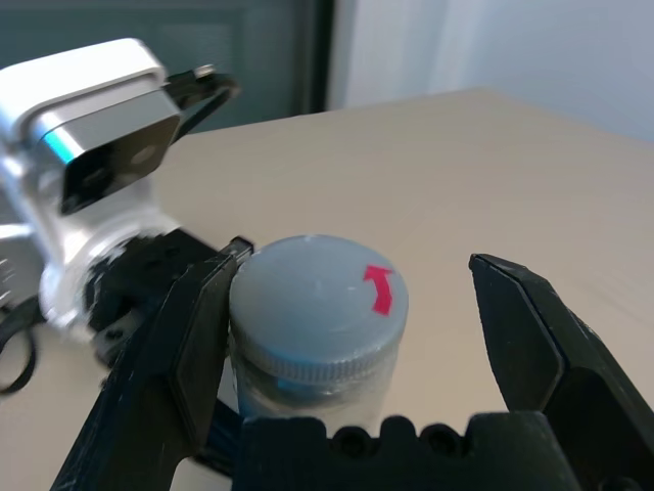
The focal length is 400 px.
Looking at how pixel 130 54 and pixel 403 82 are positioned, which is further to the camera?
pixel 403 82

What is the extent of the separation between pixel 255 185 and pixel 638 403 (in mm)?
565

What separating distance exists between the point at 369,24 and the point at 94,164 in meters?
1.051

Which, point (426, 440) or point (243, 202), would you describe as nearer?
point (426, 440)

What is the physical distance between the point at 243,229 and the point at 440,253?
9.63 inches

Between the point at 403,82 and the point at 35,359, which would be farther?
the point at 403,82

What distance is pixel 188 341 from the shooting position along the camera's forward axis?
8.3cm

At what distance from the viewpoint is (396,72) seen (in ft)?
3.559

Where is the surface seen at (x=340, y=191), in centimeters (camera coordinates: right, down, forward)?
(3.0, -8.1, 60.3)

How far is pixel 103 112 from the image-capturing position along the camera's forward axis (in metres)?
0.131

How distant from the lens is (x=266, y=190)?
0.591 metres

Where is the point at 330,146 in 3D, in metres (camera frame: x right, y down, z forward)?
(0.018, -0.184, 0.751)

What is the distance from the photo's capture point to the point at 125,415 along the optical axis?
6.7 cm

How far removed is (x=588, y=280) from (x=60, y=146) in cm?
53.1

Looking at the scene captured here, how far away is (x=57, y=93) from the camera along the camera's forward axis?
122 mm

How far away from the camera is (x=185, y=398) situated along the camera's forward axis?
0.078 metres

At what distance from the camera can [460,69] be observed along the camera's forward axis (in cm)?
106.5

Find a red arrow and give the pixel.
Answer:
[381, 288]
